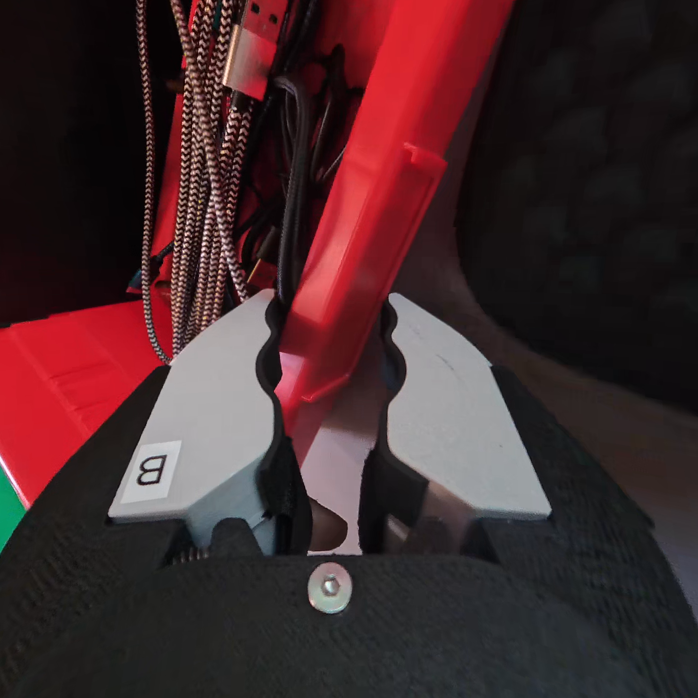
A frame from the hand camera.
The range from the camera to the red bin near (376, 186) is 8.9cm.
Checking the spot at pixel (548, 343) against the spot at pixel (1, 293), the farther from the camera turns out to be the spot at pixel (1, 293).
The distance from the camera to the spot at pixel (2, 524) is 46.0cm.
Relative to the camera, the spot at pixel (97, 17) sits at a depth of 13.6cm.
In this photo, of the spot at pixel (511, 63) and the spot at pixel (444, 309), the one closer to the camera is the spot at pixel (511, 63).
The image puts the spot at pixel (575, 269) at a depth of 10.1cm.
